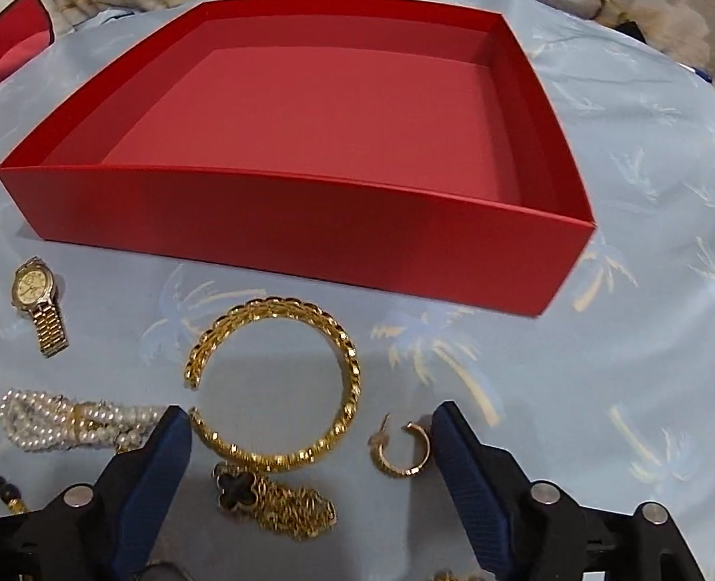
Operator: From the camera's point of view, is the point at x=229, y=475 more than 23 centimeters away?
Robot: no
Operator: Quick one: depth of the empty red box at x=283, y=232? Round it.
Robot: 14 centimeters
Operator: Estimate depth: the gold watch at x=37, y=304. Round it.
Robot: 13 centimeters
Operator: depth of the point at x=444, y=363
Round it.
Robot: 14 centimeters
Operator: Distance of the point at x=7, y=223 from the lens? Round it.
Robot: 18 centimeters
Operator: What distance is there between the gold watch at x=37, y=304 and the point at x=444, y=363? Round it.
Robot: 16 centimeters
